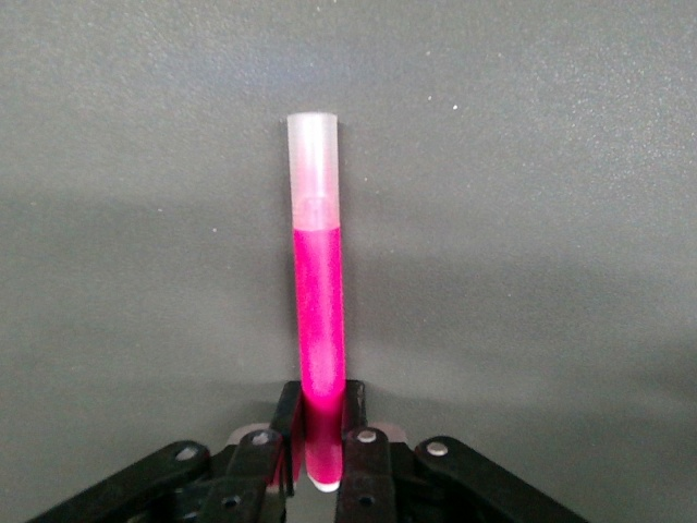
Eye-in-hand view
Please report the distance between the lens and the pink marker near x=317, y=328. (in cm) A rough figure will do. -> 13 cm
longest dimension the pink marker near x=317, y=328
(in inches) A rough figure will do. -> 5 in
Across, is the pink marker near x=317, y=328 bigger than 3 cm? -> no
